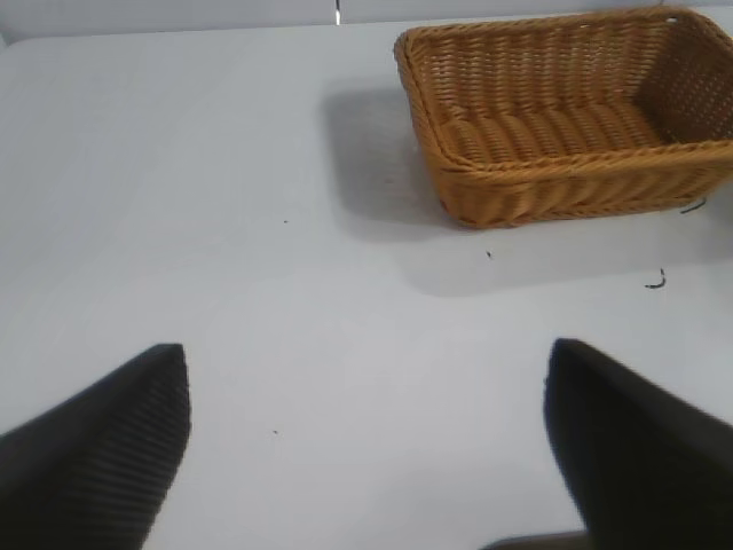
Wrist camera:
the surface at (305, 332) observed depth (metres): 0.377
the surface at (594, 325) observed depth (metres): 0.390
the surface at (623, 189) observed depth (metres): 0.409
the surface at (535, 166) observed depth (metres): 0.356
